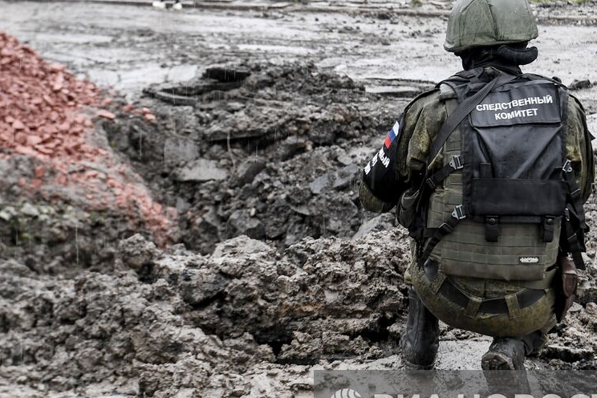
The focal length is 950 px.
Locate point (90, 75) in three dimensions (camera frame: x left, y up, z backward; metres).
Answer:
(2.41, 1.44, -10.99)

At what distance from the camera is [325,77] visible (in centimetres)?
897

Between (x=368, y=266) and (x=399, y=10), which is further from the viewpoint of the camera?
(x=399, y=10)

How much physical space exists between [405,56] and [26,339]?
8.62m

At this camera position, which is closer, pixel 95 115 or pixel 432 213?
pixel 432 213

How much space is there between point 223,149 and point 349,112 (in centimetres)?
107

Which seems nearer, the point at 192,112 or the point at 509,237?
the point at 509,237

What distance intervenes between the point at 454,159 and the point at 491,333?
64 centimetres

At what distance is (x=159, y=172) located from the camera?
7.63 metres

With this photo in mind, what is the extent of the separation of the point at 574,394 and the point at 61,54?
35.1ft

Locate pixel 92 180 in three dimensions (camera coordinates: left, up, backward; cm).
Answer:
(148, 14, -686)

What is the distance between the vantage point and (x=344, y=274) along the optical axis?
14.9ft

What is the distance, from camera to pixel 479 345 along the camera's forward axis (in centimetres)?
403

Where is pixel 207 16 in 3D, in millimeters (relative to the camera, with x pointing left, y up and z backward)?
(1739, 3489, -18084)

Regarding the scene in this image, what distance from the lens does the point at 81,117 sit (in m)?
7.71

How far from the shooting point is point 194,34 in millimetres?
14840

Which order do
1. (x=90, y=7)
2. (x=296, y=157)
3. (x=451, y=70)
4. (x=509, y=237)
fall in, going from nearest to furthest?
1. (x=509, y=237)
2. (x=296, y=157)
3. (x=451, y=70)
4. (x=90, y=7)

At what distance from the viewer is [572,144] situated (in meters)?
3.21

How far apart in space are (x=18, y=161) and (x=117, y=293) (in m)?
2.52

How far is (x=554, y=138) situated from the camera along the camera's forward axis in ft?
10.2

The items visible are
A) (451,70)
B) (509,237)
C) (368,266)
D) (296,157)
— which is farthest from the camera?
(451,70)

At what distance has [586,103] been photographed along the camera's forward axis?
9.00 meters

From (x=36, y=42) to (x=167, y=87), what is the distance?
239 inches
